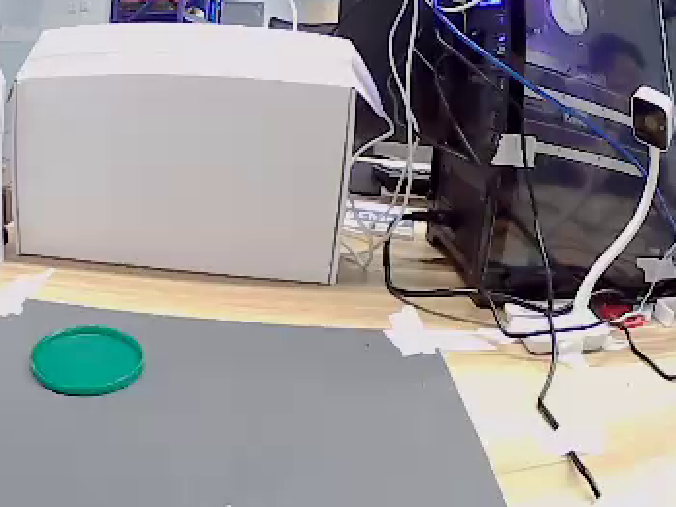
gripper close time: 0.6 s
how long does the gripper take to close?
the gripper close time is 0.6 s.
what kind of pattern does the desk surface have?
light wood grain
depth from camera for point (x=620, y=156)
49.8 cm.
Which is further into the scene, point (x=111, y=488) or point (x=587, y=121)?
The more distant is point (x=587, y=121).
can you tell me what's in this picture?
a wooden desk with a grey mat, a round green dish-like object, a big white box, and a dark computer case surrounded by cables.
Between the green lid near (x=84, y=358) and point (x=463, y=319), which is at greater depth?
Probably point (x=463, y=319).
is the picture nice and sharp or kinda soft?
it's kinda soft and low-res, with fine details looking blurry.
